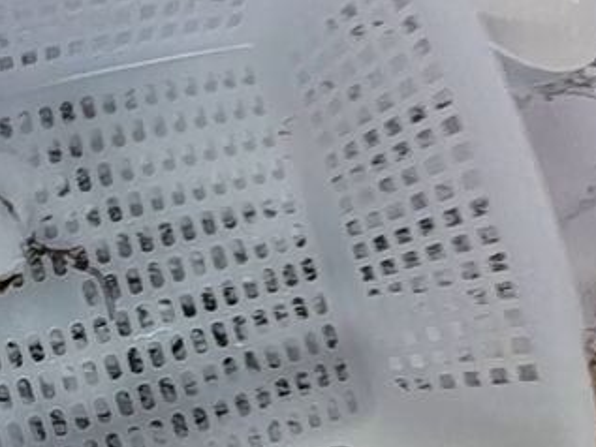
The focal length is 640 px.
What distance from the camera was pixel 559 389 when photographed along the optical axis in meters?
0.199

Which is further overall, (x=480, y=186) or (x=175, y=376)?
(x=175, y=376)

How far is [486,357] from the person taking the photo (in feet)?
0.732

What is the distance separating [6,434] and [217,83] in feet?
0.600

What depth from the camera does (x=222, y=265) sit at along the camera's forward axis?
0.911 feet

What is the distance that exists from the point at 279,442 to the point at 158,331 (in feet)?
0.237

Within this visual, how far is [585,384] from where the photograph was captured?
0.202 m

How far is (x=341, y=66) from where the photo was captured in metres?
0.250

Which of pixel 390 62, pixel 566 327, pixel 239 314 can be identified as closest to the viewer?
pixel 566 327

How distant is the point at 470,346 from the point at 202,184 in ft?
0.440

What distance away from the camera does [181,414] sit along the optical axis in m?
0.256

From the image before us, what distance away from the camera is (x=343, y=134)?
0.851 feet

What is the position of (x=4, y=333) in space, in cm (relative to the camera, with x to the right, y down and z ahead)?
(-12.0, 4.5, 23.8)

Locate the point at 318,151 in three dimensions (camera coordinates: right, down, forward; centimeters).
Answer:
(0.9, -3.1, 27.5)

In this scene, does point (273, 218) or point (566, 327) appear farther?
point (273, 218)

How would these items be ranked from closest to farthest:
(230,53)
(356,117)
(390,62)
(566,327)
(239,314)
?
(566,327) < (390,62) < (356,117) < (239,314) < (230,53)

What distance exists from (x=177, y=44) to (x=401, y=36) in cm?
10.9

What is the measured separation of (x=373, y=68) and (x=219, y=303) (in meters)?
0.118

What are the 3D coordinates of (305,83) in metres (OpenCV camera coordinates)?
(0.003, -0.061, 0.272)

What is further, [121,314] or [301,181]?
[301,181]

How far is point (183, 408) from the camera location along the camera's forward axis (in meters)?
0.256

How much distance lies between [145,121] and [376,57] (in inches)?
4.26

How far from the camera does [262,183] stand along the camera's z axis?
28.9 cm
